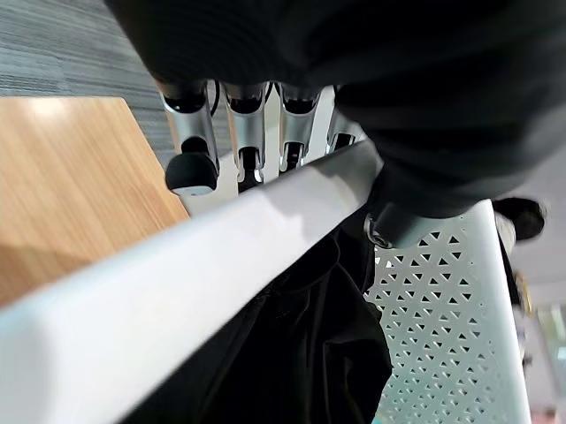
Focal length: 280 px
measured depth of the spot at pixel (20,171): 10.0 inches
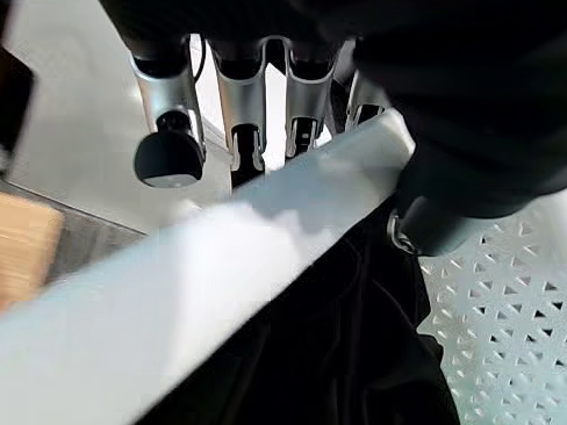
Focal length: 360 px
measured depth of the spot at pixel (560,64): 1.9 inches
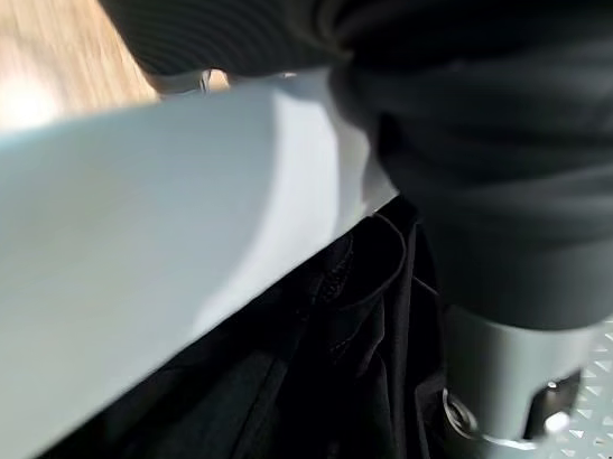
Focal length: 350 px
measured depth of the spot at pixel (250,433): 3.9 inches
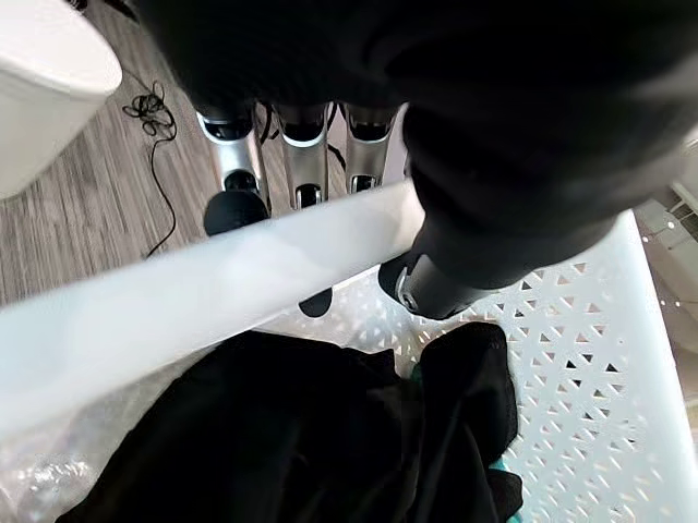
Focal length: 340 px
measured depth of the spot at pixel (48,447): 5.2 inches
